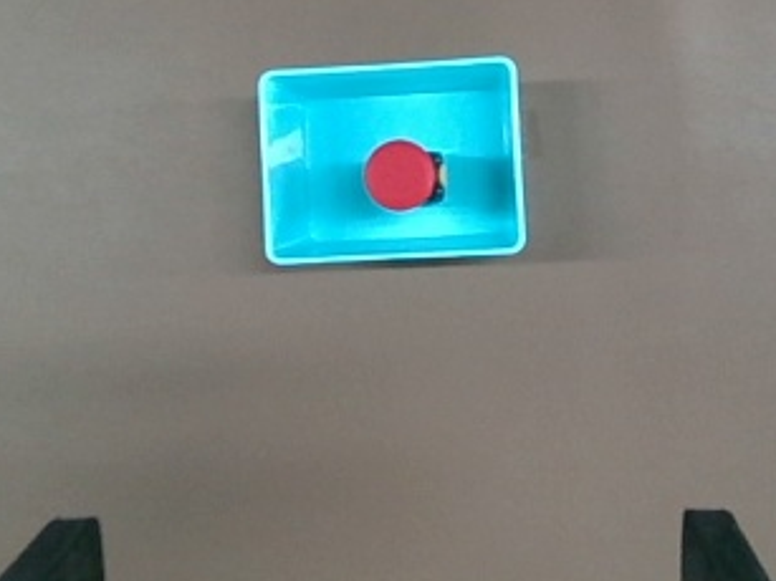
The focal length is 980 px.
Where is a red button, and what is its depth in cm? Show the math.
Position in the image: (398, 175)
Edges: (365, 175), (438, 175)
Size in pixels = 438 − 365 = 73 px
True size ≈ 3.9 cm
Distance from the camera = focal length × true size ÷ size in pixels = 980 × 3.9 ÷ 73 = 52.4 cm
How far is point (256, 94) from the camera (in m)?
0.62
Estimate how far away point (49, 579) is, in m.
0.13
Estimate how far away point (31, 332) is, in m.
0.62
